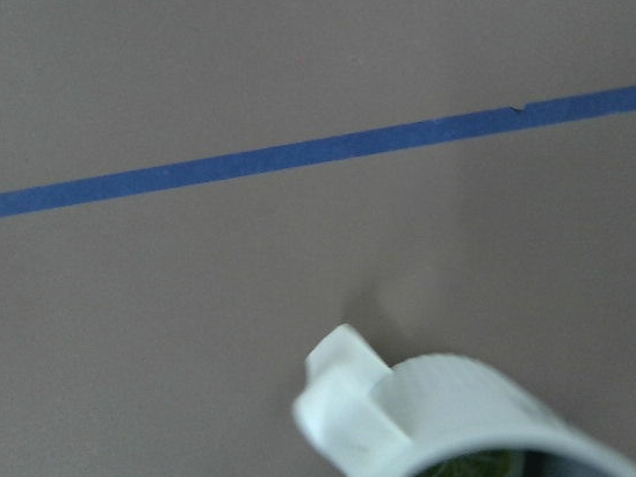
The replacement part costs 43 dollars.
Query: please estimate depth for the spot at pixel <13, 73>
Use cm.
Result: 22.4 centimetres
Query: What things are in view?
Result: Blue tape, a white cup-like object, something green inside it, and a grey-brown surface.
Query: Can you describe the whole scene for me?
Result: A plain grey-brown surface has a strip of blue tape running across it at a slight slant. A blurry white object that looks like a cup with a handle sits close to the camera at the bottom, with something green visible inside its rim.
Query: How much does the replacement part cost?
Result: 43 dollars
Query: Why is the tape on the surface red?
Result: The tape is blue, not red.
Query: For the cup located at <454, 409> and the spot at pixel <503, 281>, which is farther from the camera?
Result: The spot at pixel <503, 281>
